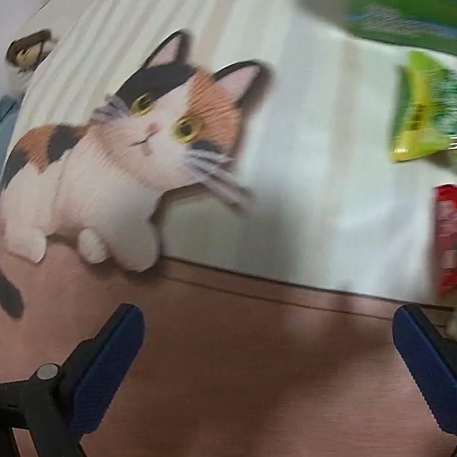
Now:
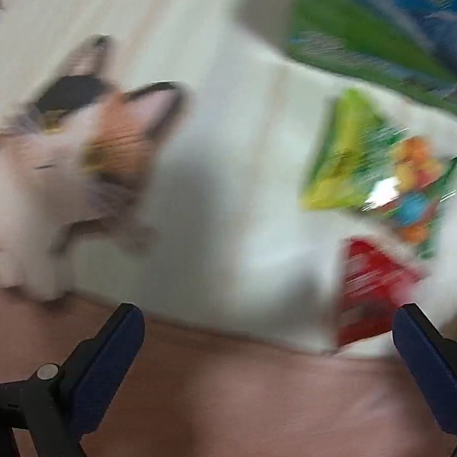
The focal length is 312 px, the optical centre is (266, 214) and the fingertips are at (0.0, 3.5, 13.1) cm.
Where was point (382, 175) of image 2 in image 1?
[456, 120]
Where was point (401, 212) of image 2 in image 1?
out of view
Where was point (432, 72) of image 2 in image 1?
out of view
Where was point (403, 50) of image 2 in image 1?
[451, 10]
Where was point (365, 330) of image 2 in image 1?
out of view
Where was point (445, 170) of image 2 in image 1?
out of view
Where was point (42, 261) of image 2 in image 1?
[136, 232]
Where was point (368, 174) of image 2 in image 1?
[445, 119]
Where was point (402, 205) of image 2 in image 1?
out of view
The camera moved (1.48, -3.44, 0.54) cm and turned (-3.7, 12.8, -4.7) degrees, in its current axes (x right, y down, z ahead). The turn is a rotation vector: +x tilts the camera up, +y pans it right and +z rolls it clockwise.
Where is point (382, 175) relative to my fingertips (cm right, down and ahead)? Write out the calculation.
In image 1: (456, 120)
Lens distortion: too large to triangulate
Depth by eye: about 16.7 cm
Right of the camera: about 6.5 cm
Down from the camera: about -2.2 cm
From the fingertips = (right, down, depth) - fingertips = (6.5, -2.2, 16.7) - (0.0, 3.5, 13.1) = (6.5, -5.7, 3.6) cm
Between the fingers? no
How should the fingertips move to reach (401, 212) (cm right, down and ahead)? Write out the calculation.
In image 1: out of view, so can't triangulate
Depth by eye: about 16.7 cm
Right of the camera: about 7.7 cm
Down from the camera: about -0.1 cm
From the fingertips = (right, down, depth) - fingertips = (7.7, -0.1, 16.7) - (0.0, 3.5, 13.1) = (7.7, -3.6, 3.6) cm
Between the fingers? no
